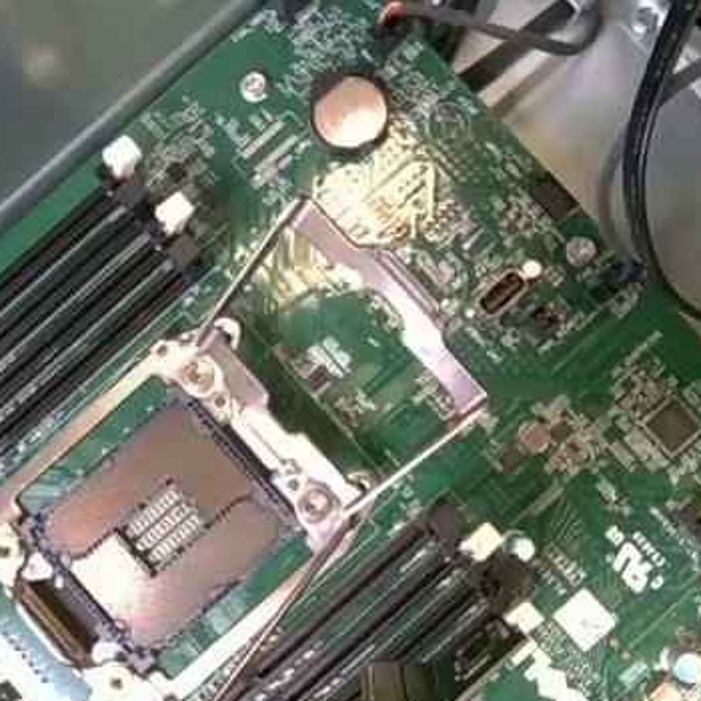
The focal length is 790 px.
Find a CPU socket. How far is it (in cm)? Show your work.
Pixel: (157, 529)
Opposite edges: (86, 594), (242, 454)
Size in the image = sqrt((242 - 86)^2 + (594 - 454)^2) = 210 px
Physical size ≈ 5.7 cm
Distance = focal length * physical size / size in the image = 790 * 5.7 / 210 = 21.4 cm
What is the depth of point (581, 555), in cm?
21.3
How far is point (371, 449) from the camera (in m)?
0.215
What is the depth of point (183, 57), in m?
0.215
